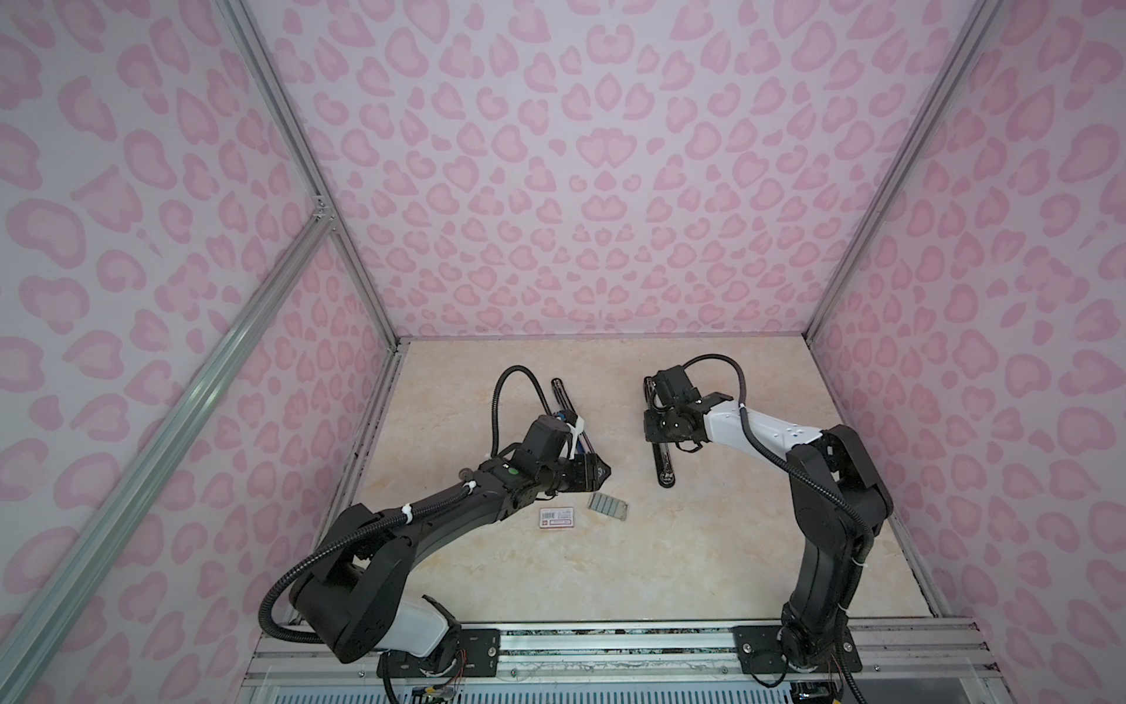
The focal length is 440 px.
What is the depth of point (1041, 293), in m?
0.666
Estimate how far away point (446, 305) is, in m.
1.173
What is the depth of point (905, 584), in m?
0.829
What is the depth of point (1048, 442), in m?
0.658
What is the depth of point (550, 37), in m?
0.752
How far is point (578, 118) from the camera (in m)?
0.844
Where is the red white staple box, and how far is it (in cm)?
(549, 517), 88.8 cm
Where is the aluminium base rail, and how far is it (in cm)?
(514, 662), 74.4 cm
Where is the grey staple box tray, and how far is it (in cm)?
(608, 505), 91.8 cm
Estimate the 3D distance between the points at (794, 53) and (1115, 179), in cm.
48.8
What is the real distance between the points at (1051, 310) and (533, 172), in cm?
90.0
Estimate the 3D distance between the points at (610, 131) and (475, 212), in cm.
33.6
